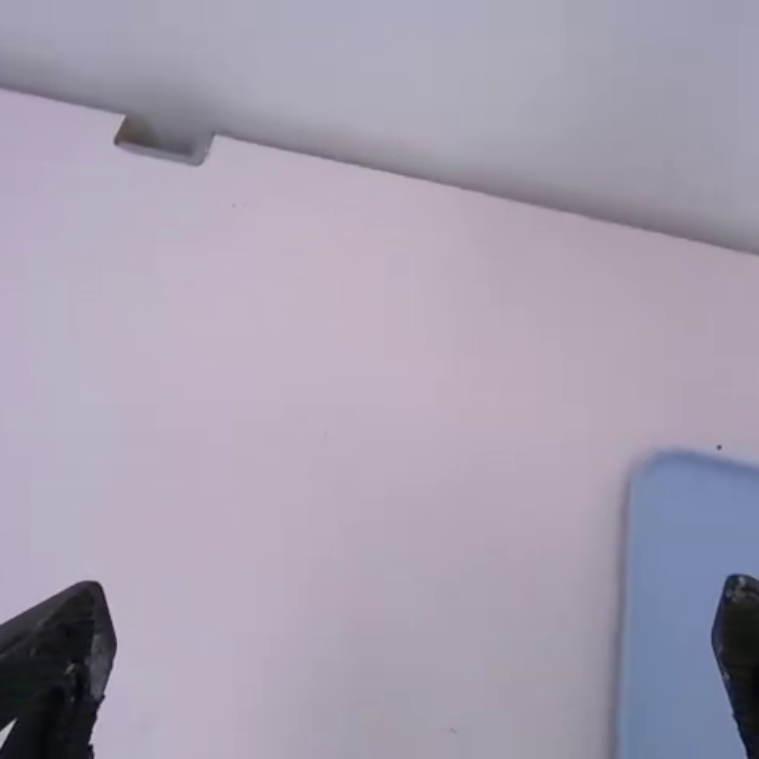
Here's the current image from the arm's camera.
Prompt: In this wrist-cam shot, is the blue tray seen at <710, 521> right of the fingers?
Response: yes

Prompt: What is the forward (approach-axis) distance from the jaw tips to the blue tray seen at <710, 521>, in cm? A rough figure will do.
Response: 23 cm

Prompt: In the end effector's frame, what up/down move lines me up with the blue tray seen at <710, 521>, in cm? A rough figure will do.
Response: 16 cm down

